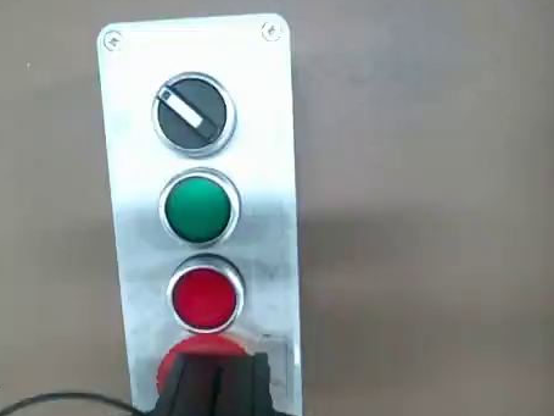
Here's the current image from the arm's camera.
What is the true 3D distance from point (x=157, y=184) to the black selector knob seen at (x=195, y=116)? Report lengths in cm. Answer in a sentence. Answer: They're about 3.0 cm apart.
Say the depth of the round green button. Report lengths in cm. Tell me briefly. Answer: Maybe 16.8 cm.
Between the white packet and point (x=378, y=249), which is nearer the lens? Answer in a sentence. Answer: I can't spot any white packet.
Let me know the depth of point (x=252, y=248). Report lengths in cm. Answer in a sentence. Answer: I'd estimate 17.8 cm.
